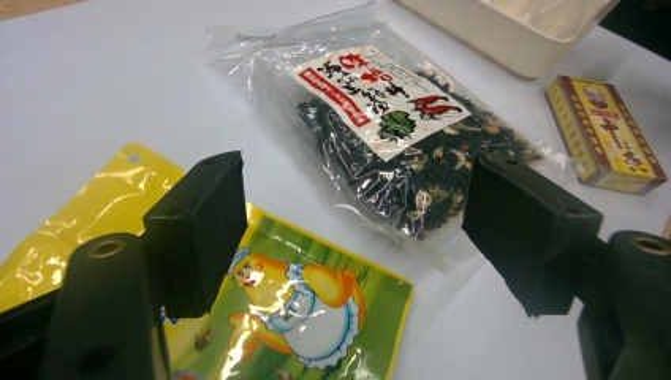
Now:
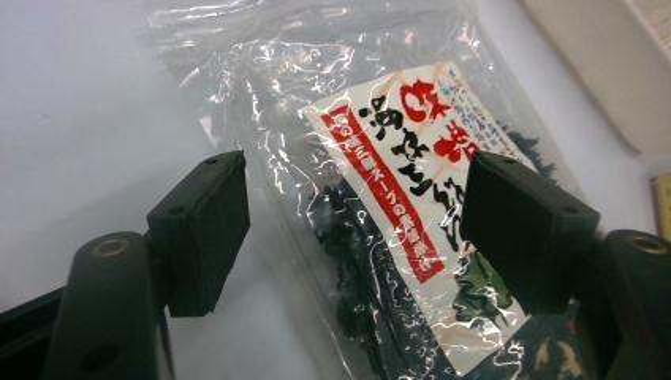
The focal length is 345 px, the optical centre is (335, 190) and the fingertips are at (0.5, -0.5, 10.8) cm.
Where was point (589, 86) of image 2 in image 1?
[477, 47]
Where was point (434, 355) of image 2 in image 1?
[371, 155]
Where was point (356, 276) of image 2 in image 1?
[323, 127]
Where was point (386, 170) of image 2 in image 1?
[334, 87]
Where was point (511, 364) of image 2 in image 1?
[416, 153]
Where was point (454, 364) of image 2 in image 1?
[383, 157]
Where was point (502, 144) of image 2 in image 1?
[408, 75]
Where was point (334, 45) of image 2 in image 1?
[300, 46]
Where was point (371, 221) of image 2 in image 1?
[327, 105]
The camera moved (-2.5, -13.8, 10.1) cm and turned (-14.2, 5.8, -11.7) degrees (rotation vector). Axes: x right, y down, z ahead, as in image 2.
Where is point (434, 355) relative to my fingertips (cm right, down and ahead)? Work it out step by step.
Same point in image 1: (371, 155)
Lens distortion: small
Without the rotation = (371, 155) rotated by (14.2, -5.8, 11.7) degrees = (353, 71)
Shift in y = 71 − 355 = -284 px
Pixels from centre = 71 − 190 = -119 px
Depth = (focal length × move down − pixels from centre × move ahead) ÷ shift = (345 × (-13.8) − (-119) × 10.1) ÷ (-284) = (-4761 − (-1201.9)) ÷ (-284) = -3559.1 ÷ (-284) = 12.5 cm
Right of the camera = (x − centre x) × depth ÷ focal length = (434 − 335) × 12.5 ÷ 345 = 3.6 cm
Down from the camera = (y − centre y) × depth ÷ focal length = (355 − 190) × 12.5 ÷ 345 = 6.0 cm
Offset = (right, down, depth) − fingertips = (3.6, 6.0, 12.5) − (0.5, -0.5, 10.8) = (3.1, 6.5, 1.7) cm
Between the fingers? no
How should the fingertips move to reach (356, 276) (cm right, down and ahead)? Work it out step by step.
Same point in image 1: (323, 127)
Lens distortion: small
Without the rotation = (323, 127) rotated by (14.2, -5.8, 11.7) degrees = (309, 27)
Shift in y = 27 − 276 = -249 px
Pixels from centre = 27 − 190 = -163 px
Depth = (focal length × move down − pixels from centre × move ahead) ÷ shift = (345 × (-13.8) − (-163) × 10.1) ÷ (-249) = (-4761 − (-1646.3)) ÷ (-249) = -3114.7 ÷ (-249) = 12.5 cm
Right of the camera = (x − centre x) × depth ÷ focal length = (356 − 335) × 12.5 ÷ 345 = 0.8 cm
Down from the camera = (y − centre y) × depth ÷ focal length = (276 − 190) × 12.5 ÷ 345 = 3.1 cm
Offset = (right, down, depth) − fingertips = (0.8, 3.1, 12.5) − (0.5, -0.5, 10.8) = (0.3, 3.6, 1.7) cm
Between the fingers? no
